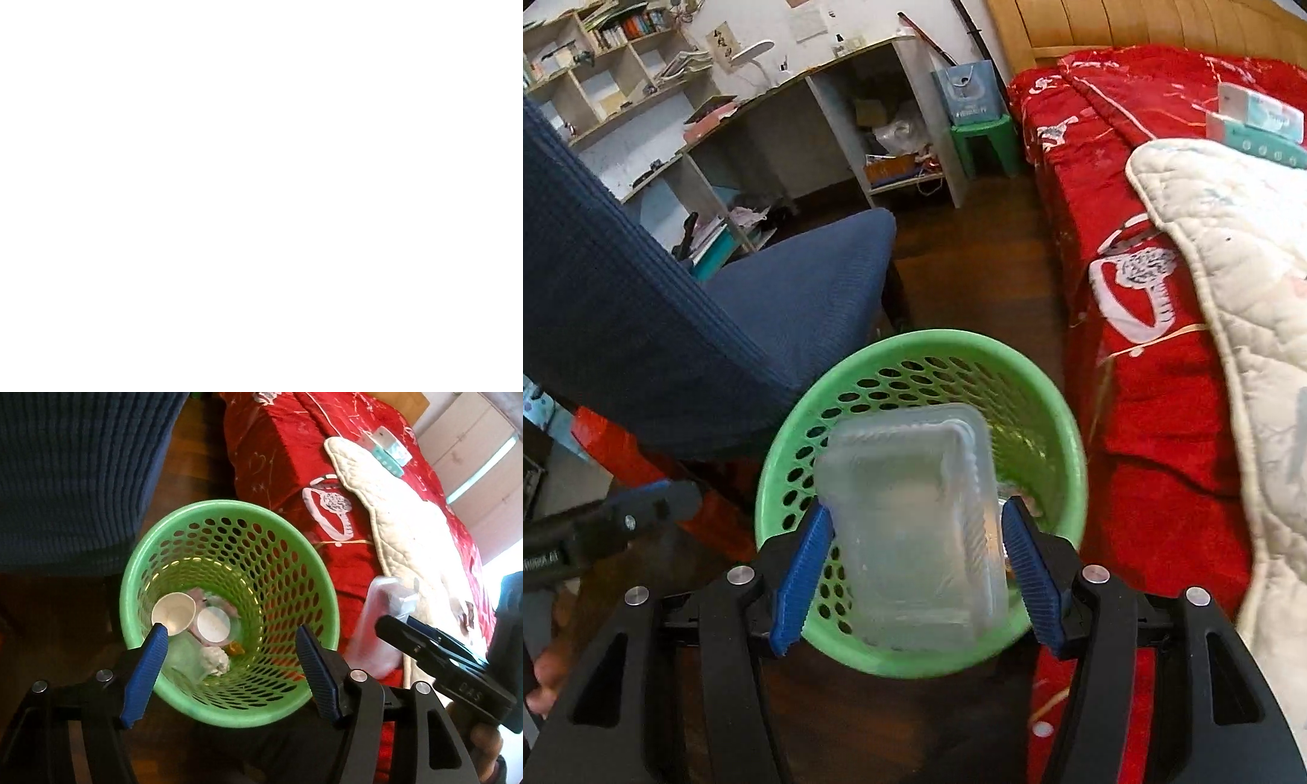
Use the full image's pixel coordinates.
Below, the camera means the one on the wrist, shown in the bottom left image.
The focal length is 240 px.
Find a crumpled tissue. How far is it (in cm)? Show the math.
Location: (214, 659)
Opposite edges: (200, 661), (230, 661)
Size in pixels = 230 - 200 = 30 px
Physical size ~ 5.3 cm
Depth = focal length * physical size / size in pixels = 240 * 5.3 / 30 = 42.4 cm
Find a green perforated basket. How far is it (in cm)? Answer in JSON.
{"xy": [230, 510], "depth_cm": 30.2}
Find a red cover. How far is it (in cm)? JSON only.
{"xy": [288, 444], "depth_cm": 51.0}
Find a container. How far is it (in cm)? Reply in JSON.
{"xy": [375, 645], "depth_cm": 17.0}
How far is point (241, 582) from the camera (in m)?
0.46
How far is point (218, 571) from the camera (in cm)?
45.6
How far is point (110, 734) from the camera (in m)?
0.05
